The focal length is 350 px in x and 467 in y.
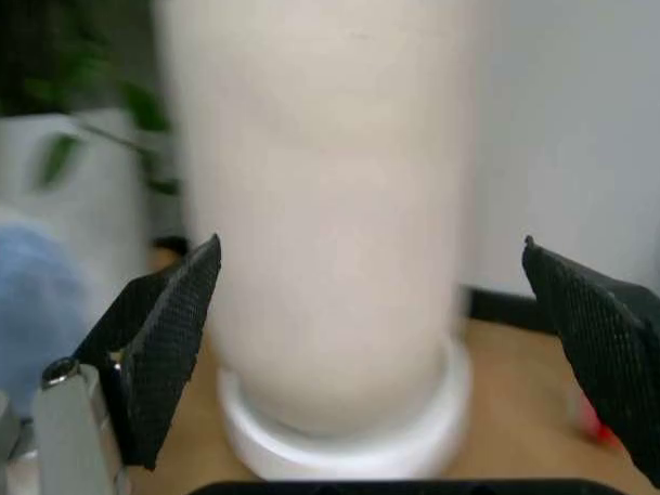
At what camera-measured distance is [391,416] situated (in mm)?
472

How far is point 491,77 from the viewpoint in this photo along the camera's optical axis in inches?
28.10

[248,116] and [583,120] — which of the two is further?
[583,120]

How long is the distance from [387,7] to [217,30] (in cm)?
15.7

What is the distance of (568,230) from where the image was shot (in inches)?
28.73

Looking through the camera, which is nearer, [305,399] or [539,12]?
[305,399]

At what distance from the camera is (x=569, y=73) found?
66.2 centimetres

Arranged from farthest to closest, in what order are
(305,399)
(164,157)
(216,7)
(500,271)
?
(164,157) → (500,271) → (305,399) → (216,7)

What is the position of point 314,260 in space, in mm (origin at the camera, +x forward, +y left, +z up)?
(375, 16, -10)

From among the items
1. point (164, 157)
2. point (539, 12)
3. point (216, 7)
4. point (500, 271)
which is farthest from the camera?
point (164, 157)

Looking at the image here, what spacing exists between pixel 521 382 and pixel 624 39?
1.660 feet

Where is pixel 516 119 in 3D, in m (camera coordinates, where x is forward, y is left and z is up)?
(0.716, -0.387, 0.199)

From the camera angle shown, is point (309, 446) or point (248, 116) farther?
point (309, 446)

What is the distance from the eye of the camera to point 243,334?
0.418 metres

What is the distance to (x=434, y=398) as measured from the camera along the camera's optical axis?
1.708ft

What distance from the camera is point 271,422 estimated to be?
47.6cm

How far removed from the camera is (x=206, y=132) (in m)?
0.359

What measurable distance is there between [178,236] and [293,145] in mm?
983

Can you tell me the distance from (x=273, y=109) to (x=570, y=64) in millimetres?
631

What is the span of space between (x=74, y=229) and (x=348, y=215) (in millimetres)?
728

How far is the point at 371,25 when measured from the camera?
0.320m

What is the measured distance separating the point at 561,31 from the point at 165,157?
1.080m

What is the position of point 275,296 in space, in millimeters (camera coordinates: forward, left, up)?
(391, 60, -41)
